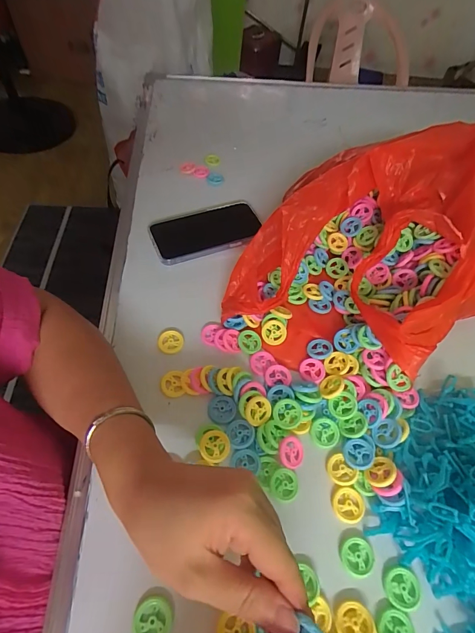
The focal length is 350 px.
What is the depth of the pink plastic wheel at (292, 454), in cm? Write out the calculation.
Edges: (290, 435), (291, 469)
Actual size ≈ 3.4 cm
Size in pixels = sqrt((291 - 290)^2 + (469 - 435)^2) = 34 px
Distance from the camera = focal length * actual size / size in pixels = 350 * 3.4 / 34 = 35.0 cm
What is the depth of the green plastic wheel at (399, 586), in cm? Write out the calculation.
Edges: (402, 565), (402, 611)
Actual size ≈ 3.8 cm
Size in pixels = 611 - 565 = 46 px
Distance from the camera = focal length * actual size / size in pixels = 350 * 3.8 / 46 = 28.9 cm
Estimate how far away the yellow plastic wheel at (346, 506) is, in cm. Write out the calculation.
Edges: (348, 487), (348, 524)
Actual size ≈ 3.5 cm
Size in pixels = 524 - 487 = 37 px
Distance from the camera = focal length * actual size / size in pixels = 350 * 3.5 / 37 = 33.1 cm
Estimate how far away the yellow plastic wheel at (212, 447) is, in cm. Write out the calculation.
Edges: (214, 429), (214, 464)
Actual size ≈ 3.5 cm
Size in pixels = 464 - 429 = 35 px
Distance from the camera = focal length * actual size / size in pixels = 350 * 3.5 / 35 = 35.0 cm
